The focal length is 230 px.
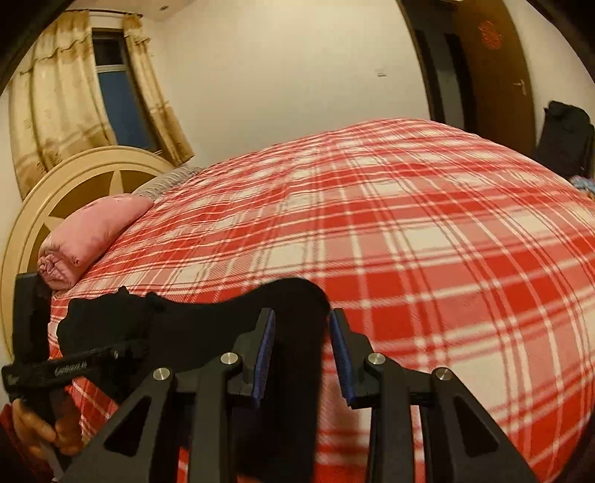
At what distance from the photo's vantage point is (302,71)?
130.8 centimetres

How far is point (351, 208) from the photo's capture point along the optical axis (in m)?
0.302

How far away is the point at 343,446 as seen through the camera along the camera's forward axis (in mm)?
100

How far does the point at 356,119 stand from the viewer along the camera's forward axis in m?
1.498

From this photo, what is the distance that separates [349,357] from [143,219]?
898mm

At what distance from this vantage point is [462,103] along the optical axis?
188.9cm

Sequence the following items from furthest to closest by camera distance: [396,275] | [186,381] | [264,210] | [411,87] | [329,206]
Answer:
1. [411,87]
2. [264,210]
3. [329,206]
4. [396,275]
5. [186,381]

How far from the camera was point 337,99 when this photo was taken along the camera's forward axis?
1427mm

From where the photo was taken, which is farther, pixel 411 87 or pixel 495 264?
pixel 411 87

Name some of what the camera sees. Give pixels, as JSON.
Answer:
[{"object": "round cream headboard", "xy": [59, 193]}, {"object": "pants", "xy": [293, 334]}, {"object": "rolled pink blanket", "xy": [89, 237]}]

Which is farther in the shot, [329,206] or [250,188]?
[250,188]

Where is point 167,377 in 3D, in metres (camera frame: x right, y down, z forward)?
(-0.046, 0.042, 0.062)

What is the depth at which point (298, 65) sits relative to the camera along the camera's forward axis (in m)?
1.281

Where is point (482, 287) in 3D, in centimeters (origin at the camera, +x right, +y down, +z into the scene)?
(15.4, 2.6, 14.7)

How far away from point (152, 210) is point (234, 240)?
0.691 metres

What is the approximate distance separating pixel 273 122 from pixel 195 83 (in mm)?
741

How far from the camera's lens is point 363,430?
4.16 inches

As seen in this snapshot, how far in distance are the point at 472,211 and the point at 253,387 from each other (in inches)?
11.40
